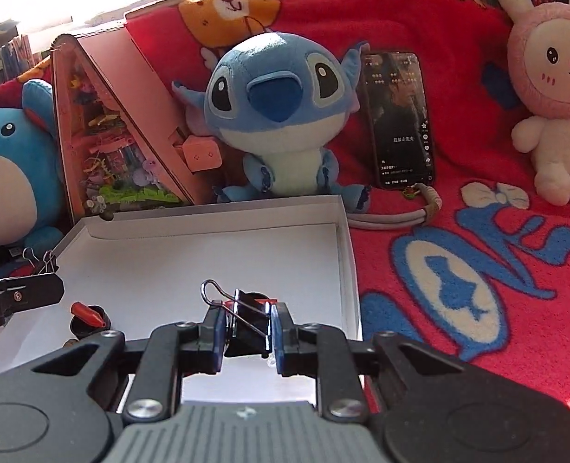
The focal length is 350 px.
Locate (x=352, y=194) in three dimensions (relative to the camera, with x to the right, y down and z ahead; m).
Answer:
(0.068, -0.037, 0.341)

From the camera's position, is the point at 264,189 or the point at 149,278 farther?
the point at 264,189

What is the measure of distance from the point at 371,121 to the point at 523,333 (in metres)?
0.276

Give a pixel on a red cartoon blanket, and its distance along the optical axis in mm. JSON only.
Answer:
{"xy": [483, 310], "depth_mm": 230}

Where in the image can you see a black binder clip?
(249, 315)

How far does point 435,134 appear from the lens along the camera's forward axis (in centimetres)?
38.6

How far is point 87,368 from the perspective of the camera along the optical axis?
6.4 centimetres

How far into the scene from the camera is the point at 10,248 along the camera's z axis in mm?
360

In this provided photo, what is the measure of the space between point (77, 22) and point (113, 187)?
437 millimetres

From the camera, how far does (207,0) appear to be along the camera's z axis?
0.341 metres

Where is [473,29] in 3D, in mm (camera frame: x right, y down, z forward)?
(242, -246, 329)

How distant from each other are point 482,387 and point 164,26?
1.477ft

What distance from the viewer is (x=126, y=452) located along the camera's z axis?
0.137ft

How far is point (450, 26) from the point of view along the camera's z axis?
0.330m

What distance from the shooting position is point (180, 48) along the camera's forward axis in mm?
365

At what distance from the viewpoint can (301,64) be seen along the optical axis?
27.9 centimetres

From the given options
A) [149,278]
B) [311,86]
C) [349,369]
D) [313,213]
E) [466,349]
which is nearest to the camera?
[349,369]

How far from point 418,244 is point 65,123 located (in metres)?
0.375

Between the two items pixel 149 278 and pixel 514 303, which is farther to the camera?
pixel 149 278
